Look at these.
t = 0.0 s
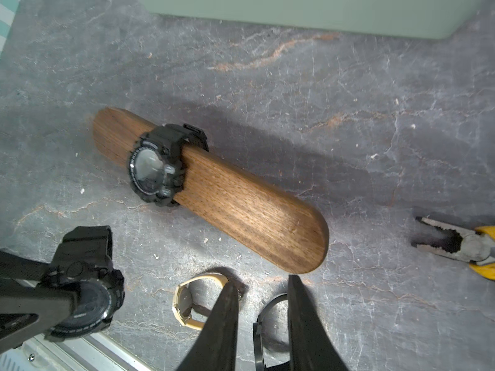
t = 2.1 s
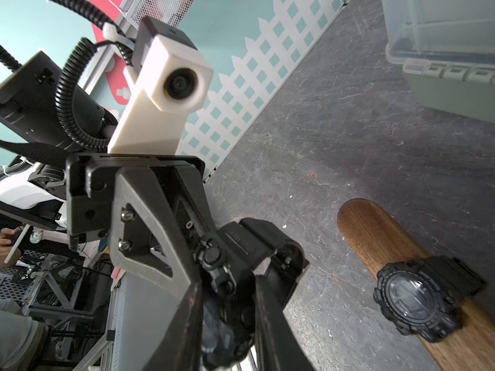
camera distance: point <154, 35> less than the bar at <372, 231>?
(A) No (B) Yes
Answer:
B
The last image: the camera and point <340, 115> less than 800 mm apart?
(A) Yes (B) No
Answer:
A
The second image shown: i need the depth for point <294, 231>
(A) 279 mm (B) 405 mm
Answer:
B
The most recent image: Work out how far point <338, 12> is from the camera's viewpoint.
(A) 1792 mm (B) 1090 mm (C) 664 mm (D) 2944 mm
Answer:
C
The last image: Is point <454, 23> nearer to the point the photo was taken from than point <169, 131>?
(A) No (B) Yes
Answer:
A
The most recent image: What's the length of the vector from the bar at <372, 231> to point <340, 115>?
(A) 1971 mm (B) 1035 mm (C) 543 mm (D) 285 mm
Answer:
D
